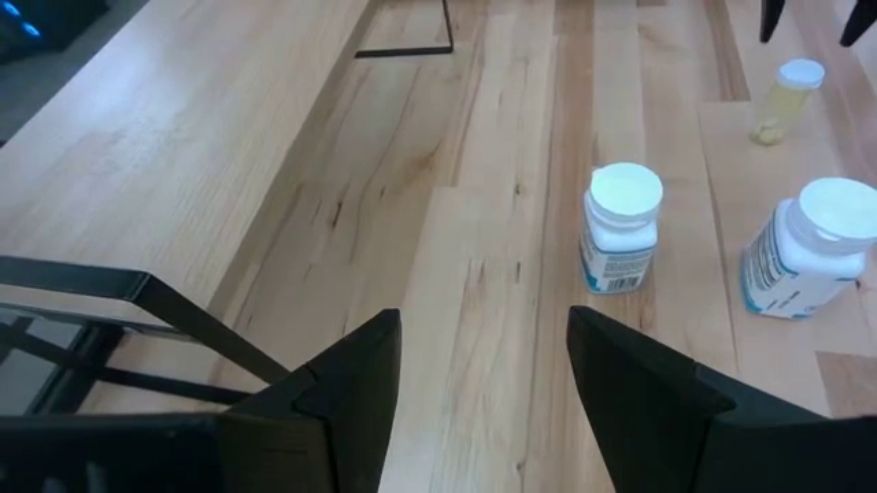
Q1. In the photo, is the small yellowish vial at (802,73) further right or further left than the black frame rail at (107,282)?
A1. Right.

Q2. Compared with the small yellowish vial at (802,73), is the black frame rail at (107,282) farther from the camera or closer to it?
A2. Closer.

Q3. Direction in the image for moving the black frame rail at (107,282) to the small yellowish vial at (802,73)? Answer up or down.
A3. Up.

